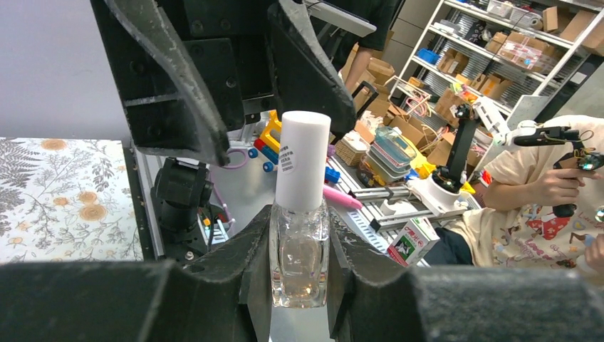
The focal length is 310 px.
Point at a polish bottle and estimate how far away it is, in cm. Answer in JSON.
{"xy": [298, 231], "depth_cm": 10.9}
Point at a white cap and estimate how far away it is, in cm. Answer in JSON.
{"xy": [305, 125], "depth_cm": 9.3}
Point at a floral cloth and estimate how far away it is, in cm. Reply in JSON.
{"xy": [68, 221], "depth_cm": 50.5}
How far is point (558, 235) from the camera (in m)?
0.856
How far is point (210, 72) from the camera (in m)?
0.168
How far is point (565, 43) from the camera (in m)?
2.887
